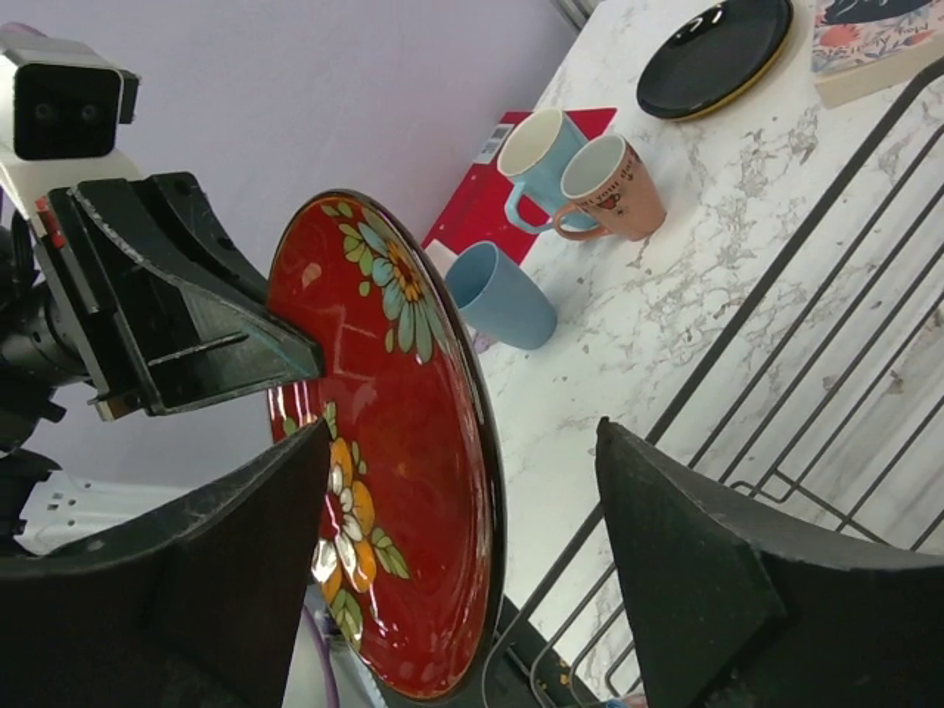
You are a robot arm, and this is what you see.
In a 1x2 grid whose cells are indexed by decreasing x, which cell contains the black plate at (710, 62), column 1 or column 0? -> column 0
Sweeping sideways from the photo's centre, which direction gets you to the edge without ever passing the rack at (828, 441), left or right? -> left
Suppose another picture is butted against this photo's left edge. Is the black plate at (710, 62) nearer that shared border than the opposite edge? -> no
